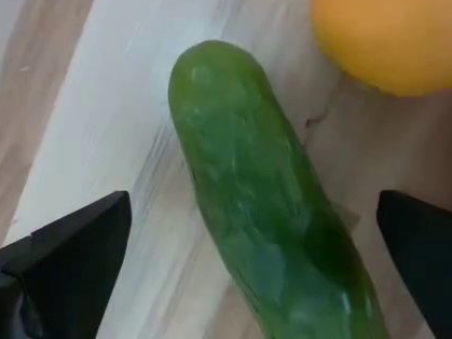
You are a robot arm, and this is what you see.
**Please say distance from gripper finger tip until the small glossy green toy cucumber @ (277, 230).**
1 centimeter

